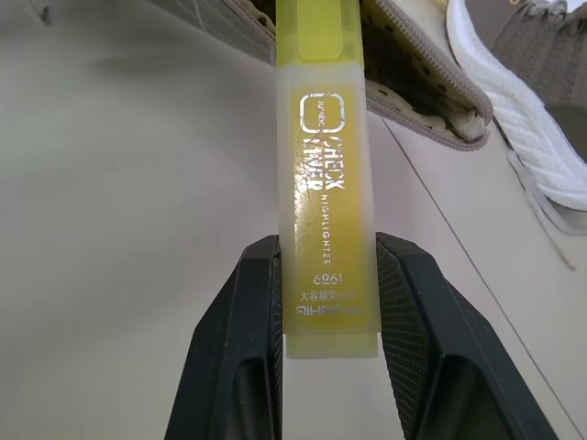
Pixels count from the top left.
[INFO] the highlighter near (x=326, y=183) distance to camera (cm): 9.2
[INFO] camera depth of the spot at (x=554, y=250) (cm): 30.3
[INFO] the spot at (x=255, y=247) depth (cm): 8.6
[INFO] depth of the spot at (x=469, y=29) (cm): 33.7
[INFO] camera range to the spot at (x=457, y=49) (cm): 34.5
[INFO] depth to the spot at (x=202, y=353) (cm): 6.0
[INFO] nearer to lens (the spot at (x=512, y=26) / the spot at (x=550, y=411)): spot at (x=550, y=411)
